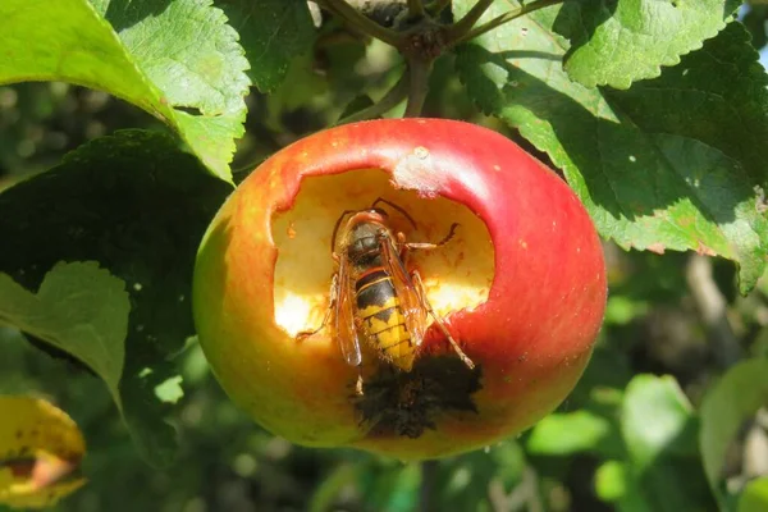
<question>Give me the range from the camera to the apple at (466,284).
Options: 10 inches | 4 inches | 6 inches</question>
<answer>10 inches</answer>
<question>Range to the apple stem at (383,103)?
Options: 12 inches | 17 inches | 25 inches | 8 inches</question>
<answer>12 inches</answer>
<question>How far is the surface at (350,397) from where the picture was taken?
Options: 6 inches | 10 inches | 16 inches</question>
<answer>10 inches</answer>
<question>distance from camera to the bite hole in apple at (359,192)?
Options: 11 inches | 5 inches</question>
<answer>11 inches</answer>
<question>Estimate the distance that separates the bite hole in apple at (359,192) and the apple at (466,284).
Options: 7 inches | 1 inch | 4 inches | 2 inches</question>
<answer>1 inch</answer>
